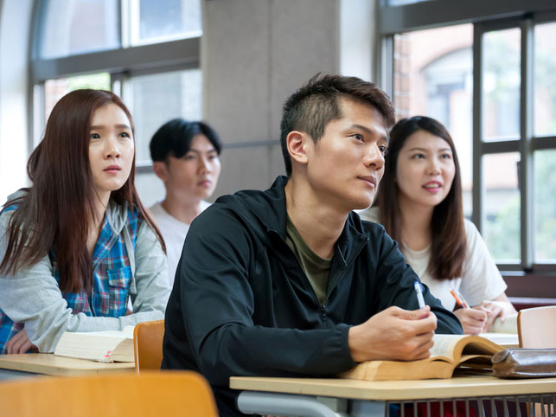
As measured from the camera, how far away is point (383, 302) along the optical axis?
2.09 m

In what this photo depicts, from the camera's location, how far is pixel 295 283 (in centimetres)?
193

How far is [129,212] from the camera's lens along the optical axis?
295 centimetres

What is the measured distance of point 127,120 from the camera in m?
2.92

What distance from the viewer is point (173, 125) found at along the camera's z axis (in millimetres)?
4643

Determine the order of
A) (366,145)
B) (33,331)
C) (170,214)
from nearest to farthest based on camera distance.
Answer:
1. (366,145)
2. (33,331)
3. (170,214)

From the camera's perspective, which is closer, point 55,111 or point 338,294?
point 338,294

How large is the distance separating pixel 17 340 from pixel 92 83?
4807mm

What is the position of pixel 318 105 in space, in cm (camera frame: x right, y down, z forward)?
(11, -28, 206)

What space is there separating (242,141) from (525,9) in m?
2.14

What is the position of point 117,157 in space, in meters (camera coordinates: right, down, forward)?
(-0.59, -0.19, 2.83)

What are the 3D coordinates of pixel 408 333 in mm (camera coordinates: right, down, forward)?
(247, 237, 1462)

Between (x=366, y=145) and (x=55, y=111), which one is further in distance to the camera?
(x=55, y=111)

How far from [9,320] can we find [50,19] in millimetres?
5455

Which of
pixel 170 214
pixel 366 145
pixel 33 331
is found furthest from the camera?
pixel 170 214

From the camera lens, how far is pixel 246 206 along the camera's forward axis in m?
1.98

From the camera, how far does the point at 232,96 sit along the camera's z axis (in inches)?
227

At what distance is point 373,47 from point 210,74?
1275 millimetres

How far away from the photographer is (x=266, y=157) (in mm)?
5532

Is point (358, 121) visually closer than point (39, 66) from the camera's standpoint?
Yes

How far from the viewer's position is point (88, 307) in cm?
268

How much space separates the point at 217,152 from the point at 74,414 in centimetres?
389

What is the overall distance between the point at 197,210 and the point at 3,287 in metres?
1.97
